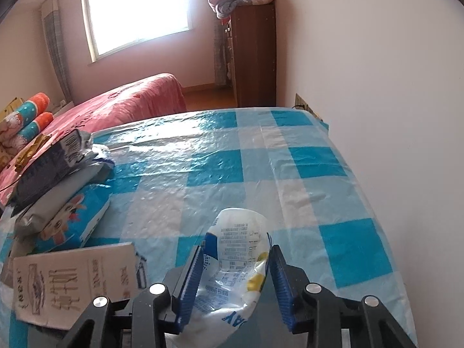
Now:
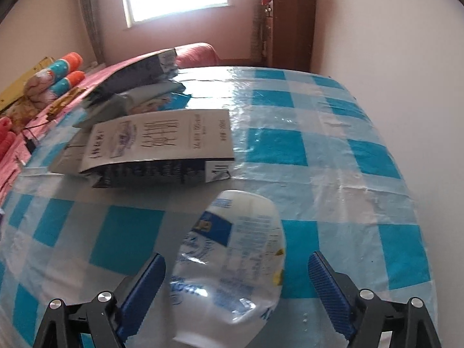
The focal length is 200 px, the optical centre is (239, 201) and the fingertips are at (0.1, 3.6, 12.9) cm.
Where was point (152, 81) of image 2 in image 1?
[62, 178]
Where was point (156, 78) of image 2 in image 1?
[64, 174]
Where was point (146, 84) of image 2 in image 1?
[57, 184]
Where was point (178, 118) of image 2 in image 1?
[76, 266]
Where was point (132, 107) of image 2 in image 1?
[44, 225]
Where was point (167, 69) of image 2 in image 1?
[72, 163]
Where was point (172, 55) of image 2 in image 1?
[75, 141]
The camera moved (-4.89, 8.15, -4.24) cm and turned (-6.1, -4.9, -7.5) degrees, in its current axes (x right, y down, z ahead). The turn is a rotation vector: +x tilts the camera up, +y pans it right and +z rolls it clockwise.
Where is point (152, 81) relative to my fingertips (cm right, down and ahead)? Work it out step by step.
In image 1: (62, 178)
Lens distortion: too large to triangulate
Depth ≈ 18.3 cm
Right of the camera ≈ -10.0 cm
Down from the camera ≈ -13.8 cm
Offset = (right, down, depth) - fingertips = (-10.0, -13.8, 18.3) - (0.1, 3.6, 12.9) = (-10.1, -17.4, 5.4) cm
If I closed now, would that point be between the fingertips? no
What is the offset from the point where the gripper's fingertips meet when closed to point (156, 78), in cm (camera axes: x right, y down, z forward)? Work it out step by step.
In image 1: (64, 174)
Lens distortion: too large to triangulate
Depth ≈ 18.2 cm
Right of the camera ≈ -9.5 cm
Down from the camera ≈ -14.1 cm
Offset = (right, down, depth) - fingertips = (-9.5, -14.1, 18.2) - (0.1, 3.6, 12.9) = (-9.6, -17.7, 5.3) cm
If I closed now, would that point be between the fingertips? no
